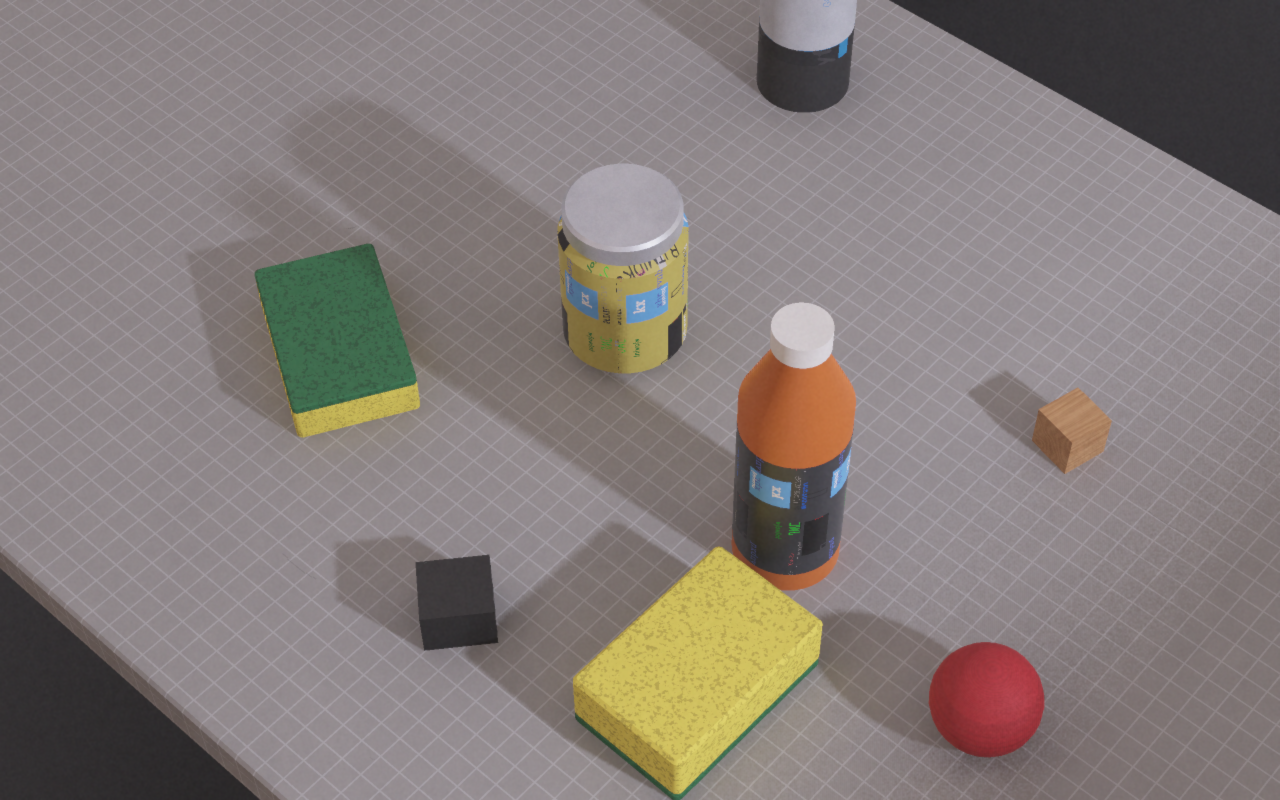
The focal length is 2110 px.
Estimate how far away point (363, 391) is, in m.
1.176
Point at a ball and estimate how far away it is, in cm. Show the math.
Location: (986, 699)
Edges: (945, 658), (1027, 740)
Size in pixels = √((1027 - 945)² + (740 - 658)²) = 116 px
Real size ≈ 5.6 cm
Depth = focal length × real size / size in pixels = 2110 × 5.6 / 116 = 101.9 cm
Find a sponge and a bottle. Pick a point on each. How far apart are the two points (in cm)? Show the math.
Sponge: at (697, 672), depth ≈ 104.8 cm
Bottle: at (793, 453), depth ≈ 103.0 cm
Offset in the image plane ≈ 11.8 cm
Depth offset = 104.8 - 103.0 = 1.8 cm
Distance = √(offset in the image plane² + depth offset²) = √(11.8² + 1.8²) = 11.9 cm
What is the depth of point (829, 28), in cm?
129.8
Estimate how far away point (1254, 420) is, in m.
1.193
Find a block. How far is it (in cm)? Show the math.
Location: (456, 602)
Edges: (451, 558), (460, 646)
Size in pixels = √((460 - 451)² + (646 - 558)²) = 88 px
Real size ≈ 4.6 cm
Depth = focal length × real size / size in pixels = 2110 × 4.6 / 88 = 110.3 cm
